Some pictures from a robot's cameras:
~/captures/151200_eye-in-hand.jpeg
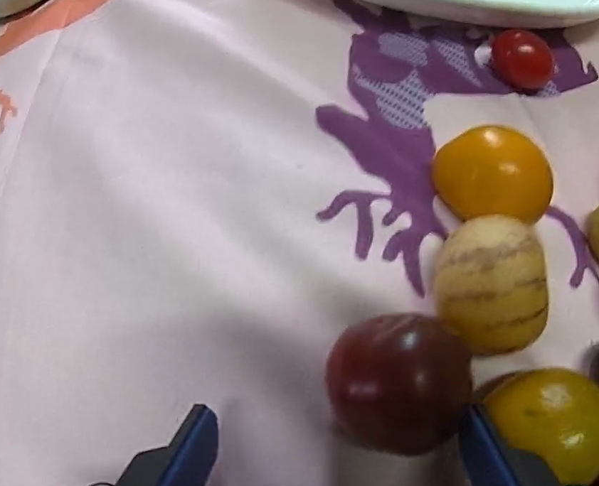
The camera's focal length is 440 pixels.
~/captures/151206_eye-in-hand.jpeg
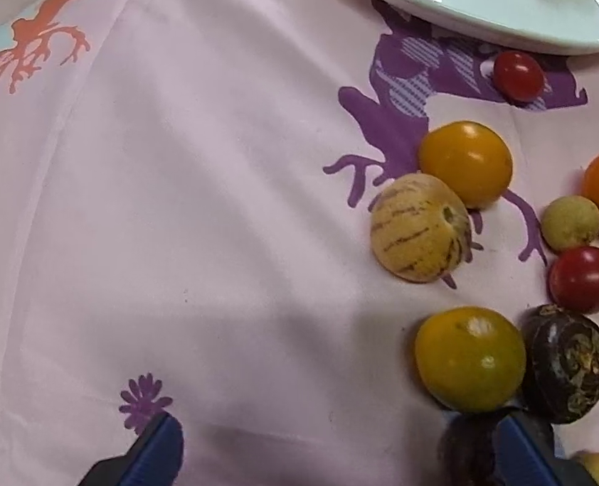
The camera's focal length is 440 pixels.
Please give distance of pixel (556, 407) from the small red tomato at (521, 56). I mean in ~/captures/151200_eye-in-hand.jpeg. Roughly 0.152 meters.
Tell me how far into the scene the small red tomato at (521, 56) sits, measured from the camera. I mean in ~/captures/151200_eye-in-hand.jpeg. Roughly 0.167 meters.
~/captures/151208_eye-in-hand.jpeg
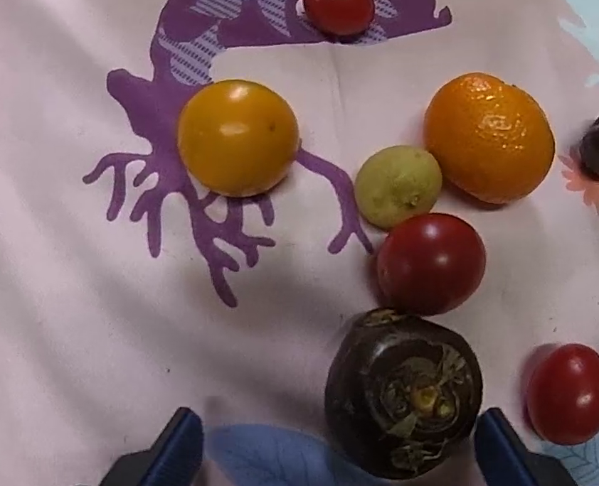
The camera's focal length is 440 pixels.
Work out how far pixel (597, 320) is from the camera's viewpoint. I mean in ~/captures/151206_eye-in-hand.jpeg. Roughly 0.166 meters.
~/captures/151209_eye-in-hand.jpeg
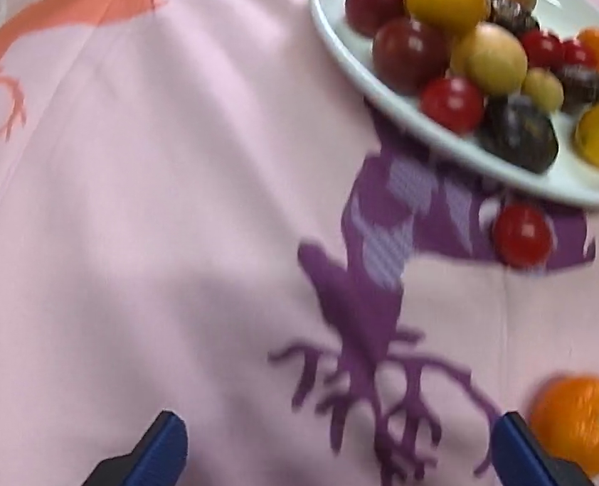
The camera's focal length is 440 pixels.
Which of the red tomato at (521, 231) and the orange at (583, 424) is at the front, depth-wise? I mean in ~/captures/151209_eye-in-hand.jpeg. The orange.
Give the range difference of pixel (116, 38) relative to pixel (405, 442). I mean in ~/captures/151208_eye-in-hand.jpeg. Roughly 0.078 meters.
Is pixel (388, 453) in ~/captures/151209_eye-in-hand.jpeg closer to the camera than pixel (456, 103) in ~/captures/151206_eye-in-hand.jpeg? Yes.
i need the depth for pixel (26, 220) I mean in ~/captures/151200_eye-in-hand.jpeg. Roughly 0.170 meters.
